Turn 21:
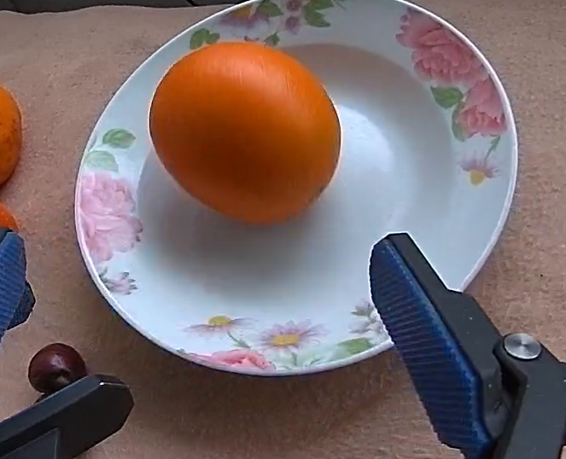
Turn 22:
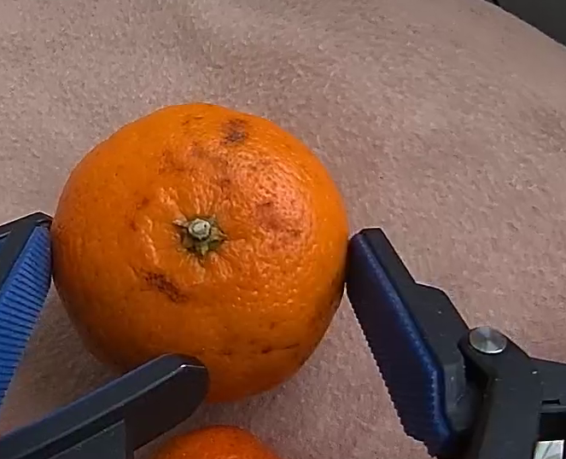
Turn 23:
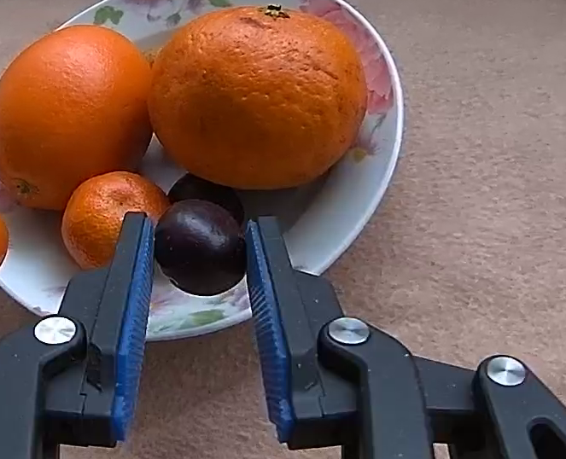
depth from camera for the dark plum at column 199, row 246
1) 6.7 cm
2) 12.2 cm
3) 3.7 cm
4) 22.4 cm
2
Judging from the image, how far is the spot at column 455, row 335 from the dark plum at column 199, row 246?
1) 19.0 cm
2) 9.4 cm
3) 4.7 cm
2
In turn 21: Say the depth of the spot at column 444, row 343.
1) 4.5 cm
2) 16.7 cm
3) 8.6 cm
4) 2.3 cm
3
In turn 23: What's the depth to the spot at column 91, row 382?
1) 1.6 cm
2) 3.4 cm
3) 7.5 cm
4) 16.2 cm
3
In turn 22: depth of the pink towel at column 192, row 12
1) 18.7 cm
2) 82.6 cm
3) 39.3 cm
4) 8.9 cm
1
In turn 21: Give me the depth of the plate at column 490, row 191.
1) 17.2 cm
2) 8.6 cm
1
